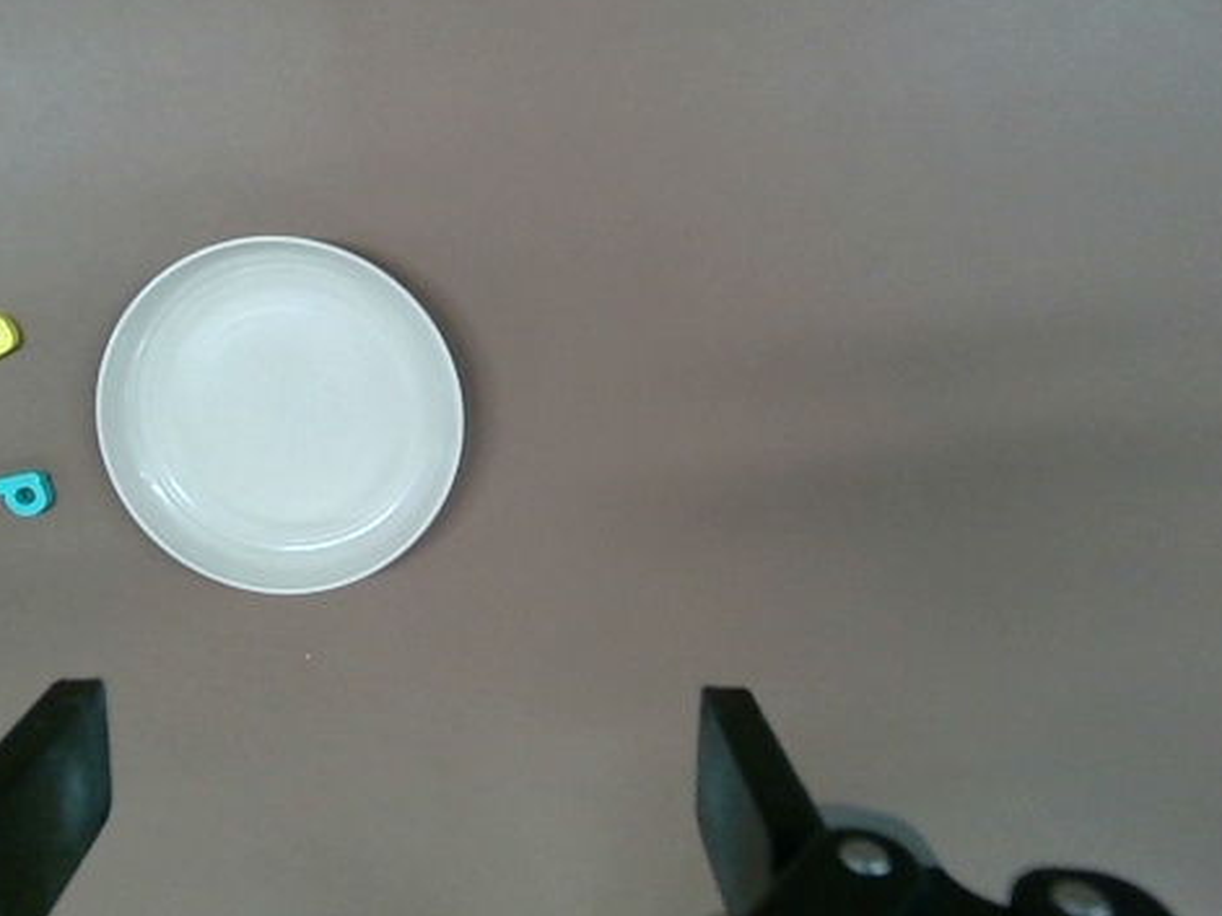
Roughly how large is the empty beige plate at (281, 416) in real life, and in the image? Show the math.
Physical size ~ 19.9 cm
Edges: (149, 284), (411, 546)
Size in the image = sqrt((411 - 149)**2 + (546 - 284)**2) = 371 px
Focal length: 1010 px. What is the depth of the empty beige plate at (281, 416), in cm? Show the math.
Distance = focal length * physical size / size in the image = 1010 * 19.9 / 371 = 54.2 cm
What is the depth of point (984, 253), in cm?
54.2
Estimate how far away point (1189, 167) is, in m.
0.532
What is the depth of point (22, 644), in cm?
59.4
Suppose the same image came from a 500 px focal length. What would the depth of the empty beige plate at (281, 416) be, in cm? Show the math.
Distance = focal length * physical size / size in the image = 500 * 19.9 / 371 = 26.8 cm
